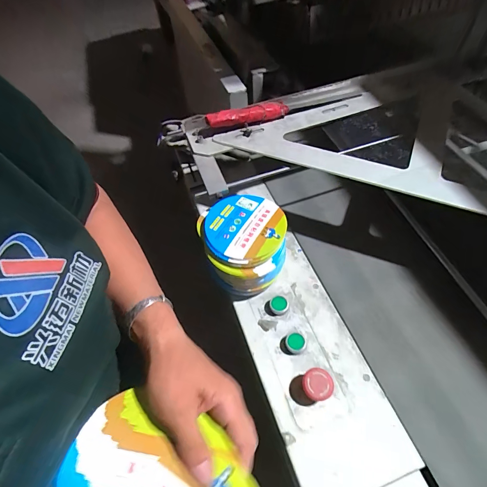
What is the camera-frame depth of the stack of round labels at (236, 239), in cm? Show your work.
Opposite edges: (241, 194), (241, 297)
Physical size across the view ≈ 15.7 cm
Size in pixels = 297 - 194 = 103 px
Focal length ≈ 320 px
Depth = focal length × physical size / size in pixels = 320 × 15.7 / 103 = 48.8 cm
